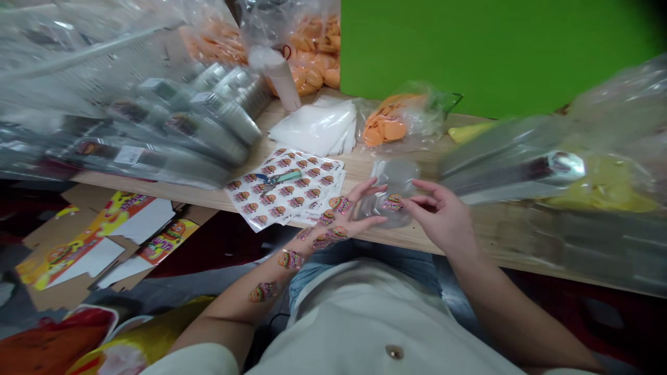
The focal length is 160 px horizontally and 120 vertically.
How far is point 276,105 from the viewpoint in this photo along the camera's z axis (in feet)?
1.771

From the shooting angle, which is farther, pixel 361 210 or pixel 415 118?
pixel 415 118

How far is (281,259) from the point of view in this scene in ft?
0.813

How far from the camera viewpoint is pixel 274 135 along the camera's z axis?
47.9cm

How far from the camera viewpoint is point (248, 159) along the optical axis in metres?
0.448

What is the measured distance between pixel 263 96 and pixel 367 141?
37.5 cm

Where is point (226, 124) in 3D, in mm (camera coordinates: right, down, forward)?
(-247, -183, 364)

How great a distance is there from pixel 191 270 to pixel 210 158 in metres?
0.762

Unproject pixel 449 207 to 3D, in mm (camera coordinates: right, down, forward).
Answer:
(144, 35, 209)

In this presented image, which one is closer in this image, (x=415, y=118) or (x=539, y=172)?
(x=539, y=172)

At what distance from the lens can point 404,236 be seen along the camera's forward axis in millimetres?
363

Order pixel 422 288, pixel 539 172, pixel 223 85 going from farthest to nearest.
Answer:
pixel 223 85 → pixel 422 288 → pixel 539 172

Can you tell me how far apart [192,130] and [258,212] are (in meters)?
0.251

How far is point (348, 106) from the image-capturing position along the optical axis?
0.492 metres

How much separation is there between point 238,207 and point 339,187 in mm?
248

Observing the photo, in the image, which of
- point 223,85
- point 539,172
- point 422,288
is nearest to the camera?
point 539,172

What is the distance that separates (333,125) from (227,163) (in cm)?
30.6

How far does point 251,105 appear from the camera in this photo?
478 millimetres

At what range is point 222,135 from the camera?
0.364m

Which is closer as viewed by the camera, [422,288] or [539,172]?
[539,172]

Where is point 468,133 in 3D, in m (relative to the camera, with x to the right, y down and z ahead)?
(0.348, -0.185, 0.435)

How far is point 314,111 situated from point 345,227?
1.559ft

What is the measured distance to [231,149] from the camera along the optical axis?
1.300 feet
